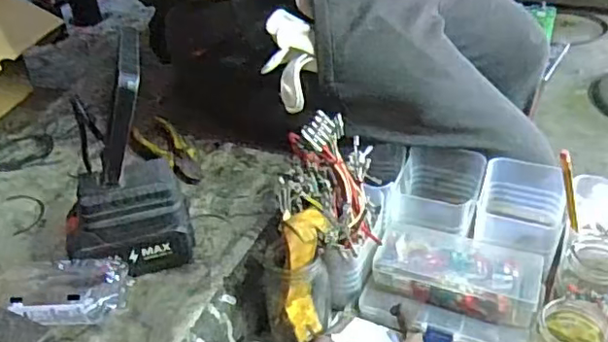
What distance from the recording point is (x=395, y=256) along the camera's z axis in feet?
1.993

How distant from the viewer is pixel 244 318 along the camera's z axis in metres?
0.579

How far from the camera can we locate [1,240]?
2.078 feet

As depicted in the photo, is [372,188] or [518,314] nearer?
[518,314]

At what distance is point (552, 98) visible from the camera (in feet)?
5.913

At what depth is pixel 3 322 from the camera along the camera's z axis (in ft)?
1.382

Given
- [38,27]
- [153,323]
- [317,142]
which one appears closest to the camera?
[153,323]

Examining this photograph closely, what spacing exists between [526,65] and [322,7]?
0.452 m

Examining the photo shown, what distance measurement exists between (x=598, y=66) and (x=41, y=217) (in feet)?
6.148

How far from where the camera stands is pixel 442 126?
0.669m

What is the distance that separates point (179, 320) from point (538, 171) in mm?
427

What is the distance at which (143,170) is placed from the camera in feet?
1.820

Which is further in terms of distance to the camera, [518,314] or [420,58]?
[420,58]

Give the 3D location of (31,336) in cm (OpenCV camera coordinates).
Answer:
(-18.9, 11.5, 40.7)

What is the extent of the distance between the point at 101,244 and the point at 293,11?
32.0cm

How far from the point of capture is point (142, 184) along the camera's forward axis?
536 millimetres

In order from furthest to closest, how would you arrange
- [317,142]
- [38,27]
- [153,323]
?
[38,27], [317,142], [153,323]

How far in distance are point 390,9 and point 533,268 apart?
32.2 centimetres

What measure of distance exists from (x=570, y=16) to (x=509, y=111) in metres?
1.768

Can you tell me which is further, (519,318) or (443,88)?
(443,88)

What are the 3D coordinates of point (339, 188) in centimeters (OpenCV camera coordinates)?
(3.6, 1.8, 60.3)

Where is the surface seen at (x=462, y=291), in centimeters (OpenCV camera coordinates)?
(15.6, 11.9, 57.6)

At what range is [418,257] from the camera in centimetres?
61.6
